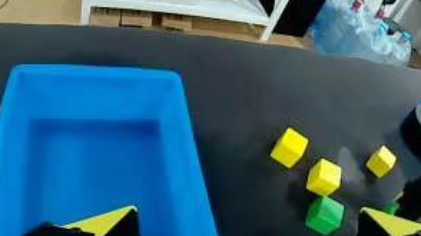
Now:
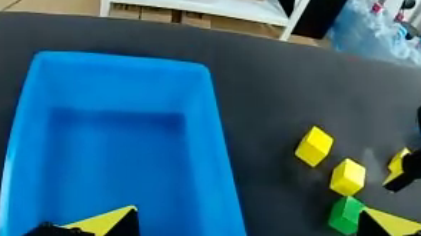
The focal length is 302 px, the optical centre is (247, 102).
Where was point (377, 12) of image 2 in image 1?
[358, 8]
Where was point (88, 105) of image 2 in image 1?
[66, 114]
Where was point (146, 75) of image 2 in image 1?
[120, 84]
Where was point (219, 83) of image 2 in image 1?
[194, 88]
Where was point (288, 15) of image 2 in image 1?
[268, 14]
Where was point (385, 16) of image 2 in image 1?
[366, 12]
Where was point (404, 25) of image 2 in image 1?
[385, 20]
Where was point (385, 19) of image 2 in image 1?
[366, 15]
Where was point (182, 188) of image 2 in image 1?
[159, 192]
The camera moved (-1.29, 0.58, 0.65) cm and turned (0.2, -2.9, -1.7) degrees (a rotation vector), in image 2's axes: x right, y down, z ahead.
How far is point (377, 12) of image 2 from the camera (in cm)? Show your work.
Same point in image 1: (358, 8)
Lens distortion: too large to triangulate
Depth ≈ 184.1 cm
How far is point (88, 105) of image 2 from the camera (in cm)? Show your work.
Same point in image 1: (66, 114)
Lens distortion: too large to triangulate
Depth ≈ 27.9 cm
